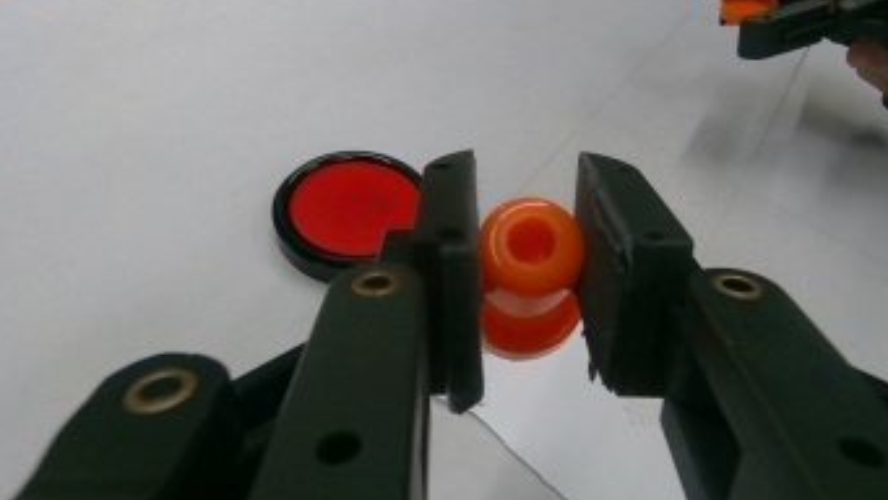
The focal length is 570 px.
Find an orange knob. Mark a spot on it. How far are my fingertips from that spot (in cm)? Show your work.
Where the fingertips would meet: at (512, 231), depth ≈ 10.8 cm
Orange knob: at (529, 235), depth ≈ 9.6 cm
Forward = object depth - fingertip depth = 9.6 - 10.8 = -1.2 cm
Right of the fingertips ≈ 0.3 cm
Down from the fingertips ≈ 0.1 cm
Total distance = sqrt(forward^2 + right^2 + down^2) = sqrt((-1.2)^2 + 0.3^2 + 0.1^2) = 1.2 cm
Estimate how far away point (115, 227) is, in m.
0.223
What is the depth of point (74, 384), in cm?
18.1
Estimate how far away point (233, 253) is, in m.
0.225
